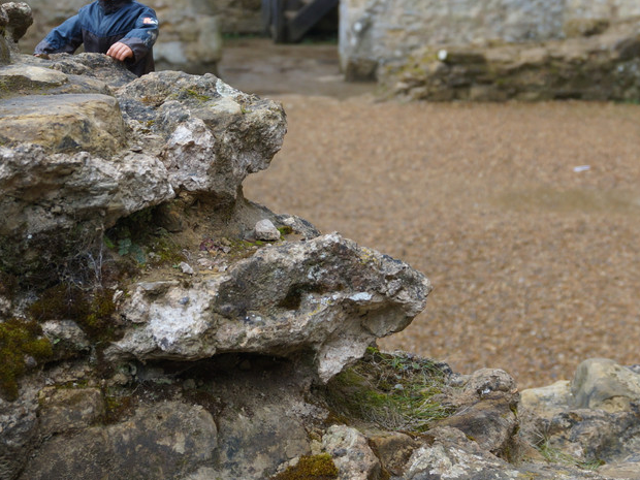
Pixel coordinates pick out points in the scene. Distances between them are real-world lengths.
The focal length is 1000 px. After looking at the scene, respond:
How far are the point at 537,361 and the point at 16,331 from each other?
3.26 m

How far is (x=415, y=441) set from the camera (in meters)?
2.17

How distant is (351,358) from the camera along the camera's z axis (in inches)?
87.5

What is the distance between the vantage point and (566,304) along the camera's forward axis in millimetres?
5301

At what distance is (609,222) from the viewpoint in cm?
651

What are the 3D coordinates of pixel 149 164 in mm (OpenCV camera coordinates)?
(-350, -155, 2034)

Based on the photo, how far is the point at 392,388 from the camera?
8.38ft

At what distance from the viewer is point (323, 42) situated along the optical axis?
16.2 metres

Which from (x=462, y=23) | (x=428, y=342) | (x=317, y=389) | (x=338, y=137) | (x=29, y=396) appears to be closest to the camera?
(x=29, y=396)

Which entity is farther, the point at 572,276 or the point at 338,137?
the point at 338,137

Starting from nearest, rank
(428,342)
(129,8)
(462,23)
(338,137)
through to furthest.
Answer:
(129,8)
(428,342)
(338,137)
(462,23)

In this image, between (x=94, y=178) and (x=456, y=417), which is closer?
(x=94, y=178)

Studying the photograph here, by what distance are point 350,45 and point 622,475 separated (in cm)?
1034

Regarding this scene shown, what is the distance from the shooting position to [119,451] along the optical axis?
192cm

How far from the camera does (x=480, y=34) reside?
12.3m

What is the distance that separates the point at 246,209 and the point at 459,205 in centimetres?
474

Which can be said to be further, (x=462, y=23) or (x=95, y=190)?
(x=462, y=23)

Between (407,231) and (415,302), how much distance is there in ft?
13.9

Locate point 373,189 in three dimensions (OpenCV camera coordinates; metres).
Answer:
(0.40, -0.38, 7.49)

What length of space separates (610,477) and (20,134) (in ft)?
4.87

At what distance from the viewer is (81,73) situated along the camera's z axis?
264 centimetres

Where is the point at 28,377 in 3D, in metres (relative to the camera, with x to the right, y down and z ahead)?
(-0.55, 0.26, 1.88)

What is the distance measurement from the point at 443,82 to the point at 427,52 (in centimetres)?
43
